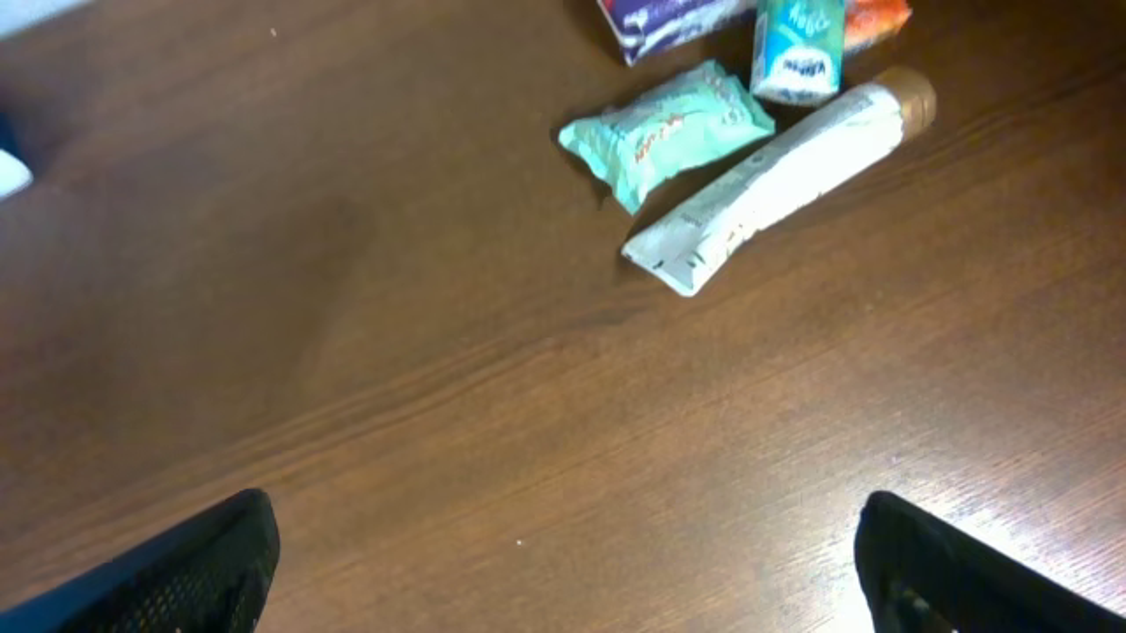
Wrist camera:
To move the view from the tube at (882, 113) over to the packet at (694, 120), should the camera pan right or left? Left
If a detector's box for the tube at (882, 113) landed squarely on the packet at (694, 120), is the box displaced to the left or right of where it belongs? Left
